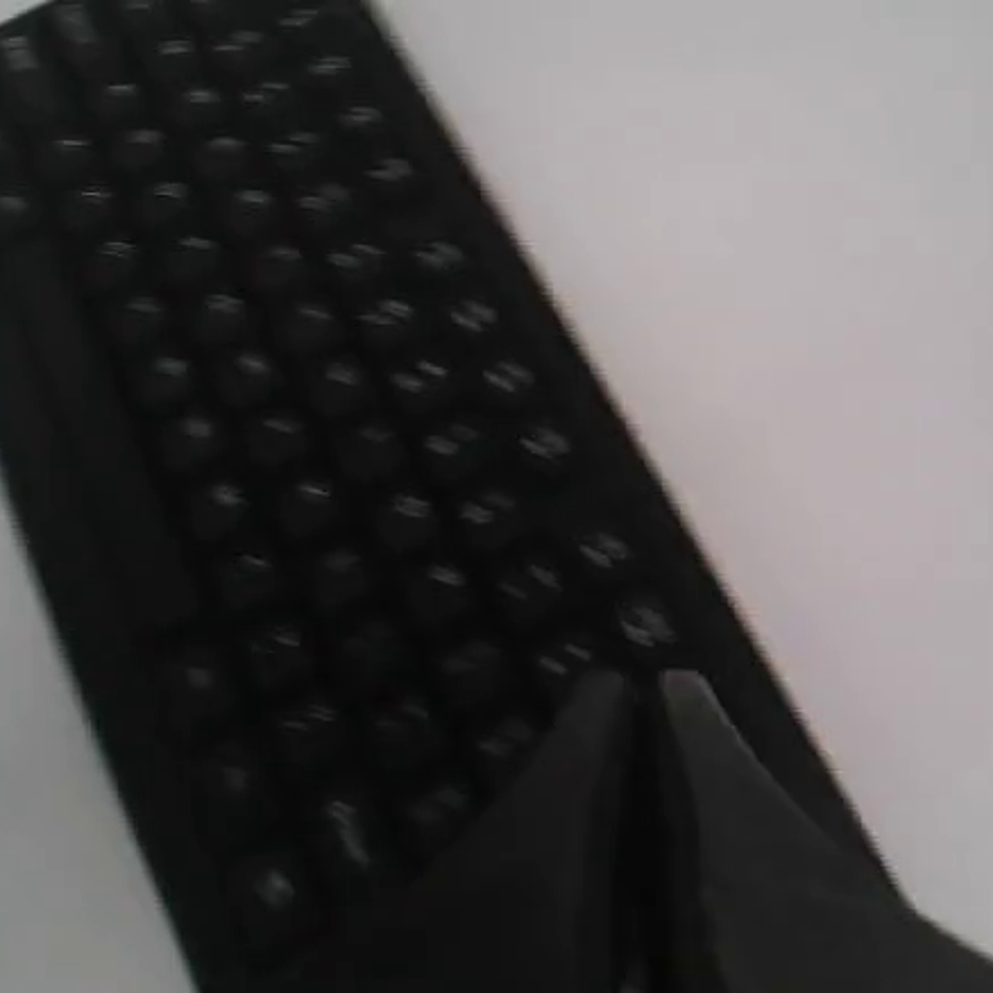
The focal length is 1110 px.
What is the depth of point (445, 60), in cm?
32.1
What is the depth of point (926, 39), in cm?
31.6
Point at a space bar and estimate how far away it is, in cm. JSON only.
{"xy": [94, 420], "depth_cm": 27.3}
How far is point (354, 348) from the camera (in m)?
0.272
